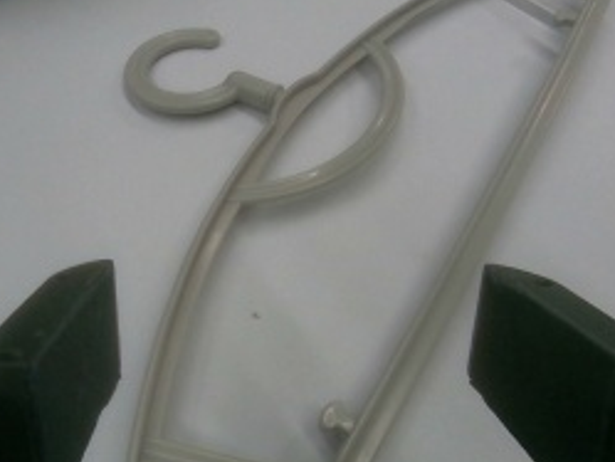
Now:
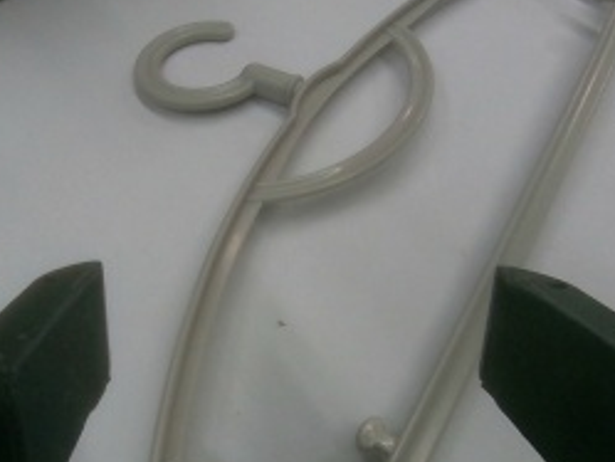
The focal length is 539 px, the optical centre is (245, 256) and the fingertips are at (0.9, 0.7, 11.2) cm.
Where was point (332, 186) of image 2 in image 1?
[308, 189]
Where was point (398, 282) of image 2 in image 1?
[364, 280]
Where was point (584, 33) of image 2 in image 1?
[544, 54]
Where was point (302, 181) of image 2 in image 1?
[280, 184]
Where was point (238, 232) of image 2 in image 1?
[218, 231]
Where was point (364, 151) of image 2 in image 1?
[338, 158]
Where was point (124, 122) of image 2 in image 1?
[113, 123]
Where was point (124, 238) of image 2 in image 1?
[113, 235]
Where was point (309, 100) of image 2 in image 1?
[289, 108]
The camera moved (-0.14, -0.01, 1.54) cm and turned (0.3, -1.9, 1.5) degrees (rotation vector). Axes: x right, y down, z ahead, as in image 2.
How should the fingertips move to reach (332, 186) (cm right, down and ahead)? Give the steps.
In image 1: (308, 189)
Lens distortion: small
Without the rotation = (308, 189) rotated by (-0.3, 1.9, -1.5) degrees = (324, 190)
Parallax in x = 324 − 332 = -8 px, too small to triangulate
Depth by eye ≈ 20.1 cm
Right of the camera = (x − centre x) × depth / focal length = (332 − 245) × 20.1 / 539 = 3.2 cm
Down from the camera = (y − centre y) × depth / focal length = (186 − 256) × 20.1 / 539 = -2.6 cm
From the fingertips = (right, down, depth) − fingertips = (3.2, -2.6, 20.1) − (0.9, 0.7, 11.2) = (2.3, -3.3, 8.9) cm
If I closed now, would that point be between the fingertips? no
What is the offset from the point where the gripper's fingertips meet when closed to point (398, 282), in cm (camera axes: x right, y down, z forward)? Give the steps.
In image 1: (364, 280)
Lens distortion: small, but there's too little parallax to triangulate reliably
Depth by eye ≈ 18.5 cm
Right of the camera = (x − centre x) × depth / focal length = (398 − 245) × 18.5 / 539 = 5.3 cm
Down from the camera = (y − centre y) × depth / focal length = (282 − 256) × 18.5 / 539 = 0.9 cm
From the fingertips = (right, down, depth) − fingertips = (5.3, 0.9, 18.5) − (0.9, 0.7, 11.2) = (4.4, 0.2, 7.3) cm
If I closed now, would that point be between the fingertips? no
